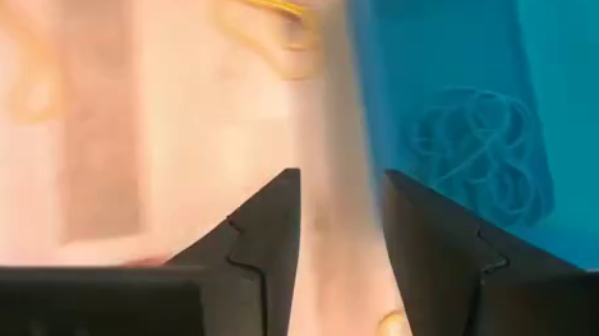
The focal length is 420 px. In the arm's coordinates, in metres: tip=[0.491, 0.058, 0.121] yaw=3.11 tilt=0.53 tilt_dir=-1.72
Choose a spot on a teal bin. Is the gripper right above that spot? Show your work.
Teal bin: pixel (510, 115)
Going straight down, the gripper lands at: (306, 183)
Gap right in the image ≈ 0.125 m
Gap up in the image ≈ 0.041 m
Image right, in the arm's axes = (cos(yaw), sin(yaw)) = (cos(3.11), sin(3.11)) = (-1.000, 0.032)
Image up, in the arm's axes = (-sin(yaw), cos(yaw)) = (-0.032, -1.000)
Move = gap right * image right + gap up * image up = 0.125 * (-1.000, 0.032) + 0.041 * (-0.032, -1.000) = (-0.126, -0.037) m
Goal = tip + move = (0.491, 0.058) + (-0.126, -0.037) = (0.365, 0.021) m
Length of the move = sqrt((-0.126)^2 + (-0.037)^2) = 0.131 m
Lined up (within 0.02 m)? 0.131 >= 0.02, so no
